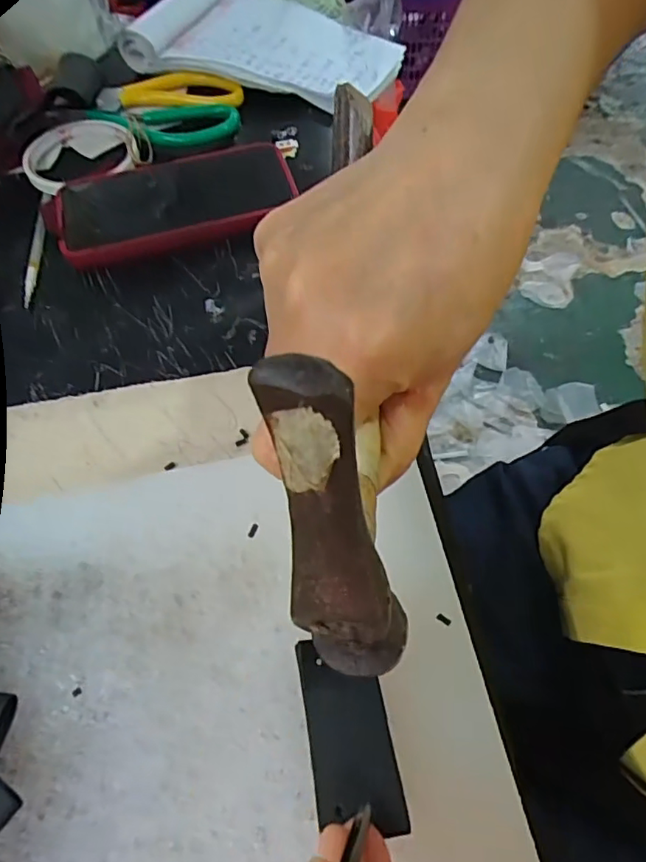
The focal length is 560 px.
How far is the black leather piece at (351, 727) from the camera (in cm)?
18.8
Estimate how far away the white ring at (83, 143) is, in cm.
44.0
